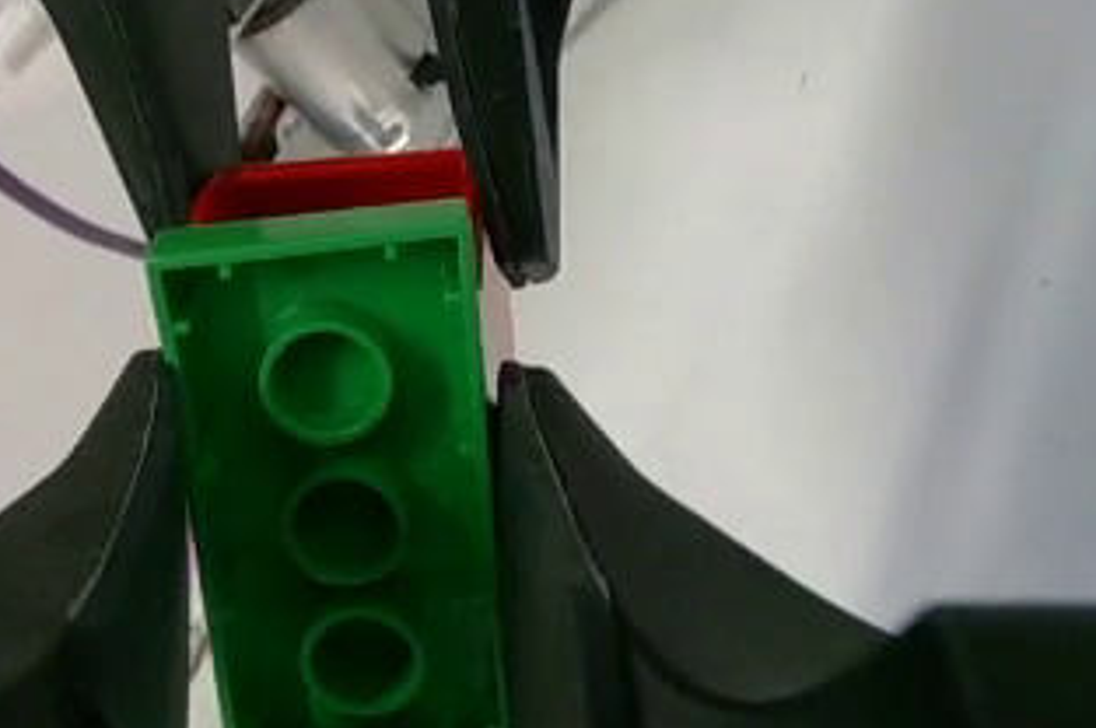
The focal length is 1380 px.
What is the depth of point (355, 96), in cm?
53.6
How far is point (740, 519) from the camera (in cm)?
38.0
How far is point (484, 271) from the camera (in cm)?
14.8
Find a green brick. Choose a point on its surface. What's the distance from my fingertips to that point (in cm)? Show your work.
Where the fingertips would meet: at (353, 396), depth: about 14.9 cm
Green brick: at (320, 334), depth: about 13.8 cm
Forward = object depth - fingertip depth = 13.8 - 14.9 = -1.1 cm
Right of the fingertips: about -0.3 cm
Down from the fingertips: about -0.8 cm
Straight-line distance = sqrt(forward^2 + right^2 + down^2) = sqrt((-1.1)^2 + (-0.3)^2 + (-0.8)^2) = 1.4 cm
